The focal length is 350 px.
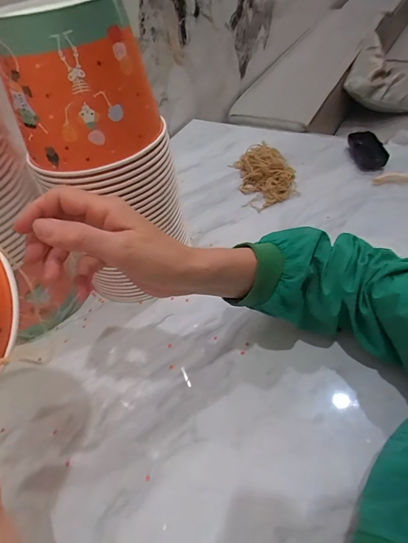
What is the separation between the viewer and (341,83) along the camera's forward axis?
1150mm

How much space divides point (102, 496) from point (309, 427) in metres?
0.224

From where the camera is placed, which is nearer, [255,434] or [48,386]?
[255,434]

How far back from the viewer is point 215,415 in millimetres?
397

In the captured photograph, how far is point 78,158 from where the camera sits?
1.182 ft

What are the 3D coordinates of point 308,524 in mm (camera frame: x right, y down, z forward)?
(95, 231, 322)

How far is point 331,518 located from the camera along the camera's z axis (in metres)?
0.323

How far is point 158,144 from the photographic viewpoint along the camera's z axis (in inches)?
15.89

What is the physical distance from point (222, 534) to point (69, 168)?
0.385 m

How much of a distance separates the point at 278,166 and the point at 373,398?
44.1 cm

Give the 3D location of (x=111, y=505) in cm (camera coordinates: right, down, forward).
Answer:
(-9.1, 23.1, 35.0)

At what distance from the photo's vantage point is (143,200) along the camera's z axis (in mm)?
421

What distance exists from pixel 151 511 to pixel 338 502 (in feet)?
0.584

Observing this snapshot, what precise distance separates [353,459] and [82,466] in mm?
282

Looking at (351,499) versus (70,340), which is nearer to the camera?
(351,499)

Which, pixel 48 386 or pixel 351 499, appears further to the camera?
pixel 48 386

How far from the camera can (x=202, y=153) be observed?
2.551ft

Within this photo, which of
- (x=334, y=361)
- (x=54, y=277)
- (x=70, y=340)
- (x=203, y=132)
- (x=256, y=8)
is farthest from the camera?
(x=256, y=8)

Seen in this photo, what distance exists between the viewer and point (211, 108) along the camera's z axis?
40.17 inches

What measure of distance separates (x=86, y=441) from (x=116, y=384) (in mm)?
69

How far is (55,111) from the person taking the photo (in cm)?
33.1

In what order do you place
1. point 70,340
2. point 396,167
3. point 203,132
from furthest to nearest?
point 203,132
point 396,167
point 70,340

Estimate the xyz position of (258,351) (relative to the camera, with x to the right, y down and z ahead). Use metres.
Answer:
(0.068, 0.101, 0.444)
